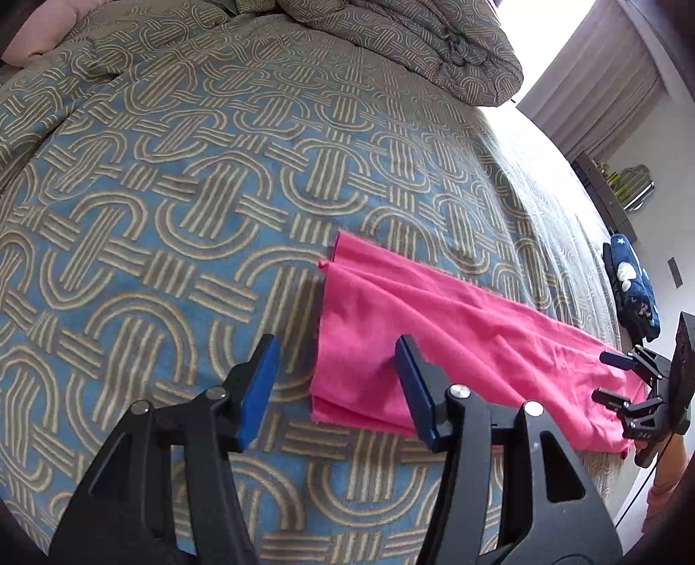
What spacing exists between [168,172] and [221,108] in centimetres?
8.7

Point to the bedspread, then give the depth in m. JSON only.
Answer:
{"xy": [173, 182], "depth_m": 0.134}

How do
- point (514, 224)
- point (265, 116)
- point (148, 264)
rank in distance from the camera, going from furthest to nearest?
1. point (514, 224)
2. point (265, 116)
3. point (148, 264)

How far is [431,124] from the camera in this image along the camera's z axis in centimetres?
29.9

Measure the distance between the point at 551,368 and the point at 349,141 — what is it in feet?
0.876

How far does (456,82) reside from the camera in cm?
41.2

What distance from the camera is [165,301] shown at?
10.7cm

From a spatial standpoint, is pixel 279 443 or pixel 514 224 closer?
pixel 279 443

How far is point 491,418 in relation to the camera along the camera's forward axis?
0.218ft

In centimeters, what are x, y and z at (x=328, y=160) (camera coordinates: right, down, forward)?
(-0.6, -8.7, 18.7)

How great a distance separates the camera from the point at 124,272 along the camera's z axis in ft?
0.338

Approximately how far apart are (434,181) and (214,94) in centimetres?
22.4

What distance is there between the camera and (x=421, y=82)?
0.398 meters

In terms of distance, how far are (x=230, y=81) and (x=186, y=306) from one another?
0.233 metres

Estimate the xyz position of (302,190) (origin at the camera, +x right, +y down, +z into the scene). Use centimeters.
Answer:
(-2.2, -5.5, 16.5)

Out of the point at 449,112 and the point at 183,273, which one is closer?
the point at 183,273

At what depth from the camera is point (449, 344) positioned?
136mm

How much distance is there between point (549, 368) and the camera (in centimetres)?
16.7
